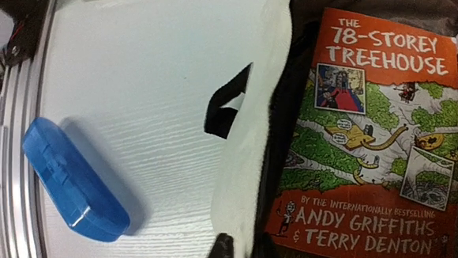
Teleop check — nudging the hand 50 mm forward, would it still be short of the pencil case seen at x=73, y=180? yes
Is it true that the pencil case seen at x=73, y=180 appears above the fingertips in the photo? Yes.
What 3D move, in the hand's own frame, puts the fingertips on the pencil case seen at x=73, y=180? It's 153 mm to the left, 59 mm down and 87 mm forward in the gripper's frame.
